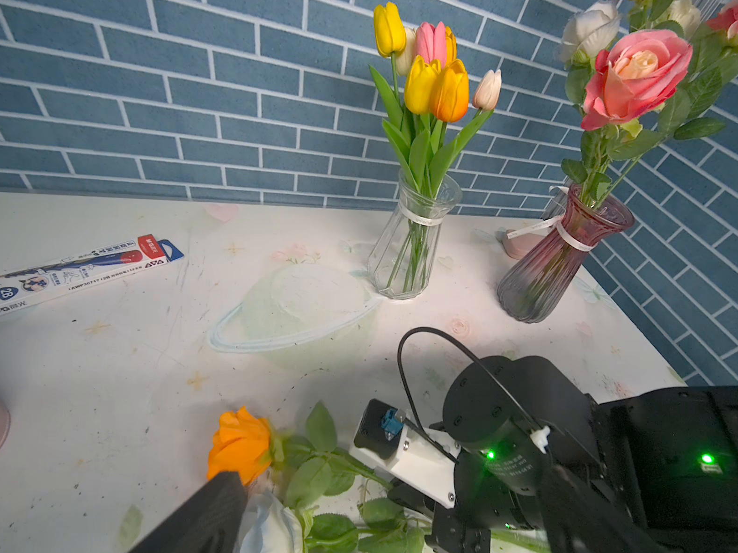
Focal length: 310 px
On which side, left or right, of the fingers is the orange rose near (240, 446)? Left
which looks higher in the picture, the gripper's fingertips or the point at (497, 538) The gripper's fingertips
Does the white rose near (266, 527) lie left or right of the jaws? Left
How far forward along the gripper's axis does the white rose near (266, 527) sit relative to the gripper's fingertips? 0.091 meters
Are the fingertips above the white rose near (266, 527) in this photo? Yes
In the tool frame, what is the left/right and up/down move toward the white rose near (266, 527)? Left 0.103 meters, down 0.192 meters
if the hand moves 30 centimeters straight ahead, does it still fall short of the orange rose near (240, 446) No
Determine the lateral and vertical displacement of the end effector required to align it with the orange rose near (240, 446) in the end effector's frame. Left 0.133 meters, down 0.151 meters
